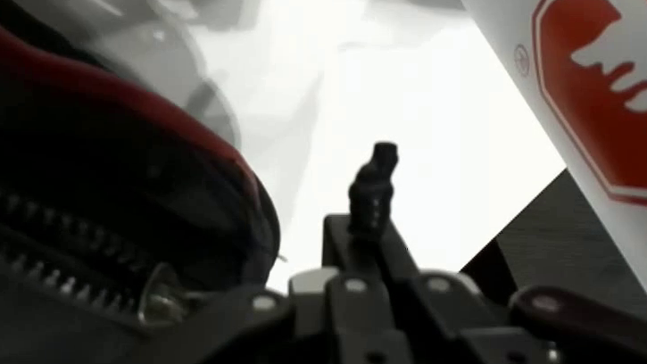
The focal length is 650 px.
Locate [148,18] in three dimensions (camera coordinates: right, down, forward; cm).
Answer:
(-6.6, -6.2, 24.3)

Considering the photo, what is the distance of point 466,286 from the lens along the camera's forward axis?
0.438ft

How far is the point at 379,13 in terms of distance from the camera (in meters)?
0.27

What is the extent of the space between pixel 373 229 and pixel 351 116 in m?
0.16

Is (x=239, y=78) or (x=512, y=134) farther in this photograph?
(x=512, y=134)

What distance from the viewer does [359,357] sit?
0.325 feet

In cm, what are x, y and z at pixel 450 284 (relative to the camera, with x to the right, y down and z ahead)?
(2.4, 2.0, 13.2)

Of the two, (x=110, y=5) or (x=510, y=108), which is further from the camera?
(x=510, y=108)

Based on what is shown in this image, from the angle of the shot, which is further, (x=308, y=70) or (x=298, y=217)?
(x=298, y=217)

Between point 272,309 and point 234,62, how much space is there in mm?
169

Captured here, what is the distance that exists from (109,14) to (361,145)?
13.7 centimetres

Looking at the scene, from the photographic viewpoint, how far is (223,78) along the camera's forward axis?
0.895ft

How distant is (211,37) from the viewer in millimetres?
256

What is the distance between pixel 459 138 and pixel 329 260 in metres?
0.20

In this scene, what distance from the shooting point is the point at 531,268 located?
2.19 metres

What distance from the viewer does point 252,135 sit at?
30.1 centimetres

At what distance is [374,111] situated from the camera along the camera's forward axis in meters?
0.31

